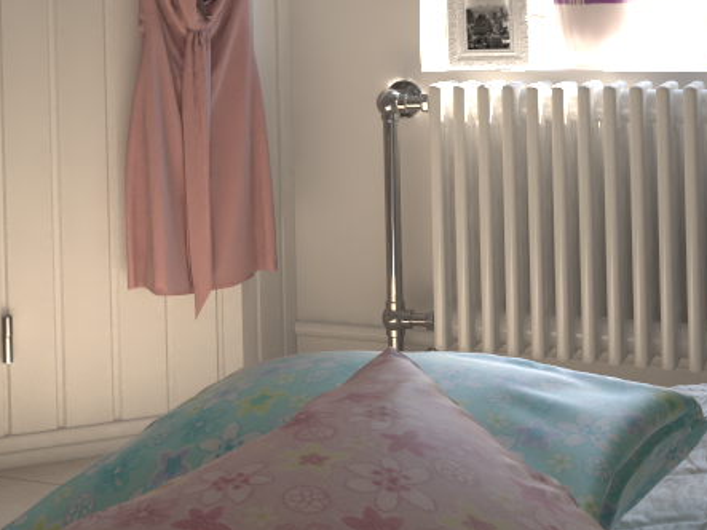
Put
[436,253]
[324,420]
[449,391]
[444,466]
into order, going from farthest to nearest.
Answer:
1. [436,253]
2. [449,391]
3. [324,420]
4. [444,466]

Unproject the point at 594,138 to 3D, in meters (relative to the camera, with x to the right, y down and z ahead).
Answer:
(0.45, -0.24, 2.70)

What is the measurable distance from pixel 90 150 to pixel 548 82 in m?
0.90

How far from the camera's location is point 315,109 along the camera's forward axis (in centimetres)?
300

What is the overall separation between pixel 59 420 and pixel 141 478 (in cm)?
196

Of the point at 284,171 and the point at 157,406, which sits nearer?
the point at 157,406

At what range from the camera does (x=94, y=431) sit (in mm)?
2732

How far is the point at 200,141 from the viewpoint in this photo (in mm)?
2665

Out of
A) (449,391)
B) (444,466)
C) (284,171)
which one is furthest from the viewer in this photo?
(284,171)

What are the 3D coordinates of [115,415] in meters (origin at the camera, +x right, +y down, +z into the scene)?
(-0.46, 0.28, 2.76)

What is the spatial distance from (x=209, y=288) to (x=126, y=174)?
0.90ft

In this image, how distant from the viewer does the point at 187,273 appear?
2.70 metres

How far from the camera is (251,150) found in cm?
277

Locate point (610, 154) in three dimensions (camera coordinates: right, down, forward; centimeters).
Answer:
(47, -21, 265)

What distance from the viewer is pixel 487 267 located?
277cm

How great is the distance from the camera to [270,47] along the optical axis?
2.89 meters

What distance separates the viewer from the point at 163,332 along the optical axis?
109 inches

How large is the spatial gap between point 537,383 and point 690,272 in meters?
1.82

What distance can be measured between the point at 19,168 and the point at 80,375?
41cm

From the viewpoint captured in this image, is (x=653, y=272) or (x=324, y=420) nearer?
(x=324, y=420)

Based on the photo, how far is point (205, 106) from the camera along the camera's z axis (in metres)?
2.65

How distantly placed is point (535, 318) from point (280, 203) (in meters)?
0.60
